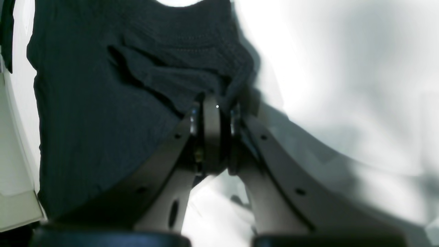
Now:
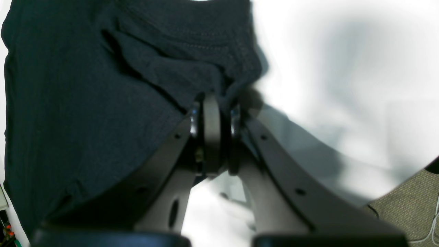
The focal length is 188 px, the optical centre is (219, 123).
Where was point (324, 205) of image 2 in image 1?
on the gripper
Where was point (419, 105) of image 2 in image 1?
out of view
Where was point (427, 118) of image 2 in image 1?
out of view
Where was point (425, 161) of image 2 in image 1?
out of view
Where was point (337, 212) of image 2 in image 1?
on the gripper
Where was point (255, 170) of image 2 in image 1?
on the gripper
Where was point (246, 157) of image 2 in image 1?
on the gripper
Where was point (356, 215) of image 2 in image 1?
on the gripper
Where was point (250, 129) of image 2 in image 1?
on the gripper
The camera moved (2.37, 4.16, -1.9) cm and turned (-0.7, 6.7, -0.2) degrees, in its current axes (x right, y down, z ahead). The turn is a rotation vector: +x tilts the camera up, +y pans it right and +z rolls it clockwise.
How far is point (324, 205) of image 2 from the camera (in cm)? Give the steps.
In image 1: it moves with the camera, so can't triangulate
Depth ≈ 5.2 cm
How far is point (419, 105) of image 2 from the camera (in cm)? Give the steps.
In image 1: out of view, so can't triangulate
Depth ≈ 7.9 cm
